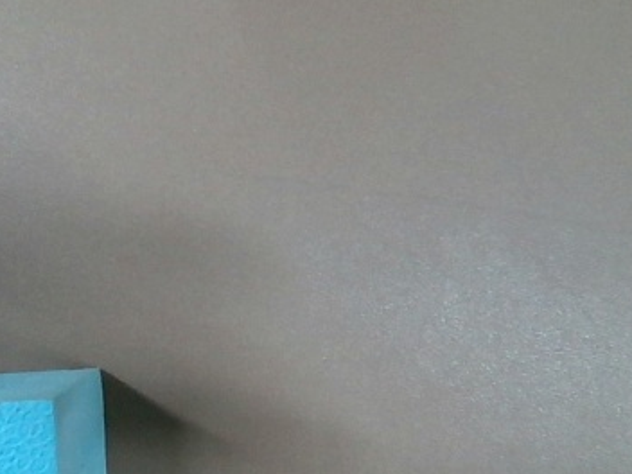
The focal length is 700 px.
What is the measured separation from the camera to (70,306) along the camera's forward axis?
23.5 centimetres

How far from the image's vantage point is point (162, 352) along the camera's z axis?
0.237 meters

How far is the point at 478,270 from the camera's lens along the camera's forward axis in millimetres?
247

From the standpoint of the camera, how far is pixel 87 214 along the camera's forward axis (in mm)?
237

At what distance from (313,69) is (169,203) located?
6.9 cm

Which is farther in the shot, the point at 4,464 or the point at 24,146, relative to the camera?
the point at 24,146

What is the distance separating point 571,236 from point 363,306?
0.251ft

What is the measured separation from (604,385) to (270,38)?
0.550ft

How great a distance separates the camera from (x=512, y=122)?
0.825ft

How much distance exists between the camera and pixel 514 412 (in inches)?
9.64

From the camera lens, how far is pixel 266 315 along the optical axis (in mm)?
240

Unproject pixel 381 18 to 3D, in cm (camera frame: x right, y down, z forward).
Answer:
(2.2, -7.6, 25.0)

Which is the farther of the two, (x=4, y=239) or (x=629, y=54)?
(x=629, y=54)

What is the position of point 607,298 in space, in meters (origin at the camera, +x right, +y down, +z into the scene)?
(0.101, 0.022, 0.250)

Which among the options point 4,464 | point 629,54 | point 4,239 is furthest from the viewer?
point 629,54

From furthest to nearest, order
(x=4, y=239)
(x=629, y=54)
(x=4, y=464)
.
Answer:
(x=629, y=54)
(x=4, y=239)
(x=4, y=464)

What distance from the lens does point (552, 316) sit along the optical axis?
0.814 feet

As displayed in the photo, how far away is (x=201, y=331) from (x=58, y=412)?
0.220 feet

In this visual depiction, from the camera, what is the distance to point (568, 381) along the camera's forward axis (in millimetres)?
247

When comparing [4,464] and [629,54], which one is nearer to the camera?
[4,464]

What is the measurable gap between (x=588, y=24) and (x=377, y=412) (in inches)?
6.07

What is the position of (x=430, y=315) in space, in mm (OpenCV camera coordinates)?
(39, 27, 245)

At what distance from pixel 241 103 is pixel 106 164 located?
0.052m
